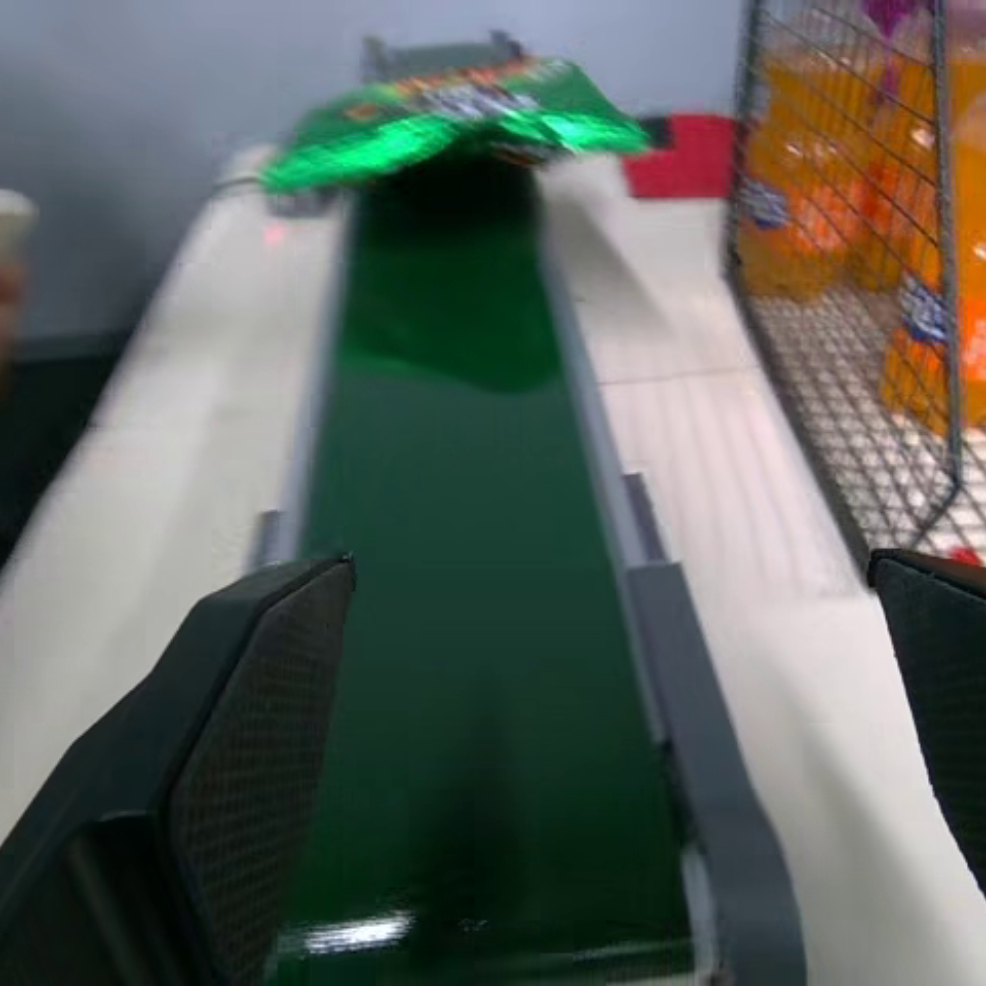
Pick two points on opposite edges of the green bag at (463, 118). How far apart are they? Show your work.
Actual span ≈ 14.4 cm
Edges: (294, 138), (608, 101)
Span in the image = sqrt((608 - 294)^2 + (138 - 101)^2) = 316 px
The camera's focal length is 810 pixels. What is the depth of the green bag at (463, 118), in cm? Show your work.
Depth = focal length * actual span / span in the image = 810 * 14.4 / 316 = 36.9 cm
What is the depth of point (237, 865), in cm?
6.7
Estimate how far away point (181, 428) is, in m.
0.39
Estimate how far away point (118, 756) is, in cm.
6.1
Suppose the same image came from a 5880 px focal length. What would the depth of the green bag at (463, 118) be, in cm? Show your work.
Depth = focal length * actual span / span in the image = 5880 * 14.4 / 316 = 267.9 cm
